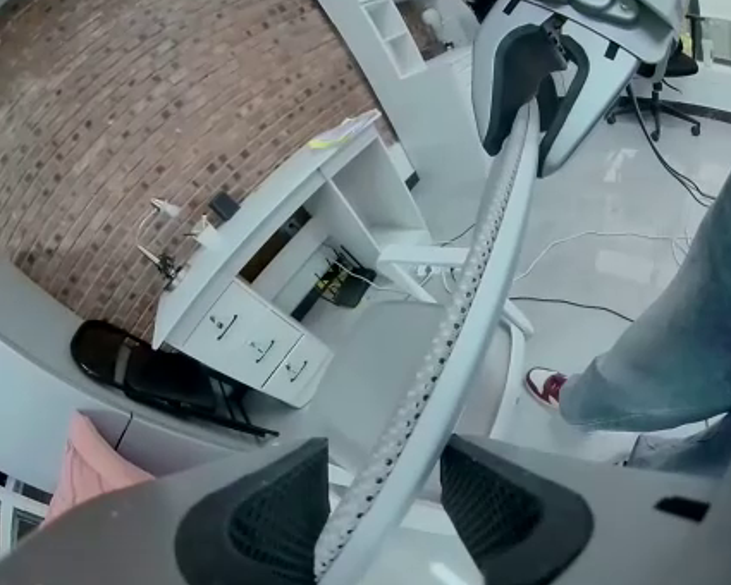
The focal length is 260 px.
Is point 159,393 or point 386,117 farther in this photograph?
point 386,117

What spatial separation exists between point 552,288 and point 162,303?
1637mm

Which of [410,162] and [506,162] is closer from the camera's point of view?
[506,162]

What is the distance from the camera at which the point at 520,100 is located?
0.143 m

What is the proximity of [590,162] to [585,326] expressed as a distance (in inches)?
44.62

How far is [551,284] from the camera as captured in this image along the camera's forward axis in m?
0.905

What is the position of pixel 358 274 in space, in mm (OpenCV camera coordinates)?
(-42, -109, 1560)

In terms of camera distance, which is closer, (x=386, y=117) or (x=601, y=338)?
(x=601, y=338)

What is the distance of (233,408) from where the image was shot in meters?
1.159

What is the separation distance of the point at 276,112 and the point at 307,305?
1.145 meters

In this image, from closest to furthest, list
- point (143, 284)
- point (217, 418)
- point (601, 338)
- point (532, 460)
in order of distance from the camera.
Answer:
1. point (532, 460)
2. point (601, 338)
3. point (217, 418)
4. point (143, 284)

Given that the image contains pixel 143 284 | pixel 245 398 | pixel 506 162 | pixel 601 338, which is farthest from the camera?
pixel 245 398

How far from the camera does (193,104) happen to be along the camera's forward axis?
3.240 feet

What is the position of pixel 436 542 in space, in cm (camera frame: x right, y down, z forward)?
(21.2, 78.8, 59.9)

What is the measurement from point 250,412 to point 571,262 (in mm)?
1789

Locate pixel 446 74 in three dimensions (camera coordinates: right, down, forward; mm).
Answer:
(414, -1174, 1130)

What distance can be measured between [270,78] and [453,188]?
1.313m

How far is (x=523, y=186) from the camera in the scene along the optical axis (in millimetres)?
111

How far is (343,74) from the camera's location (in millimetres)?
1392

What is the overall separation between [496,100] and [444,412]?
190 millimetres

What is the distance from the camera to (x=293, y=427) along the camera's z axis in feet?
3.813

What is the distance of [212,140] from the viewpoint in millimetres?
1104

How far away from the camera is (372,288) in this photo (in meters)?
1.469
